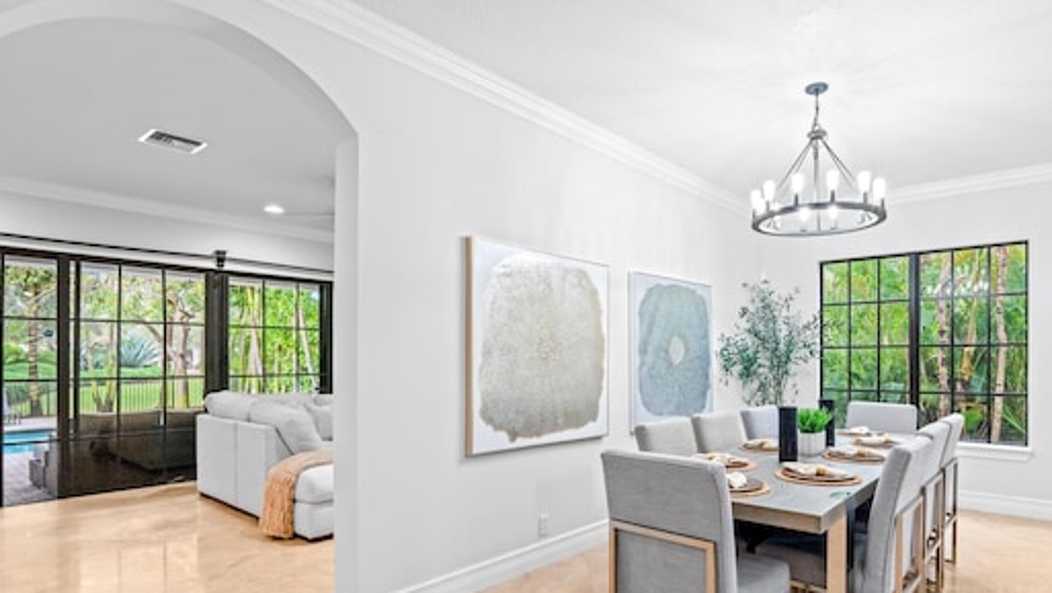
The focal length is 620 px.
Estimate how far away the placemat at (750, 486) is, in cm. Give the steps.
Opposite edges: (730, 488), (770, 486)
Real span ≈ 15.2 cm
Span in pixels = sqrt((770 - 730)^2 + (488 - 486)^2) = 40 px
Depth = focal length * real span / span in pixels = 620 * 15.2 / 40 = 235.6 cm
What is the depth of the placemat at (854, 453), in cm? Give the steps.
Opposite edges: (824, 452), (885, 457)
Real span ≈ 30.4 cm
Span in pixels = sqrt((885 - 824)^2 + (457 - 452)^2) = 61 px
Depth = focal length * real span / span in pixels = 620 * 30.4 / 61 = 309.0 cm
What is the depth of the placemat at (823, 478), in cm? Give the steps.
Opposite edges: (777, 476), (859, 477)
Real span ≈ 33.7 cm
Span in pixels = sqrt((859 - 777)^2 + (477 - 476)^2) = 82 px
Depth = focal length * real span / span in pixels = 620 * 33.7 / 82 = 254.8 cm
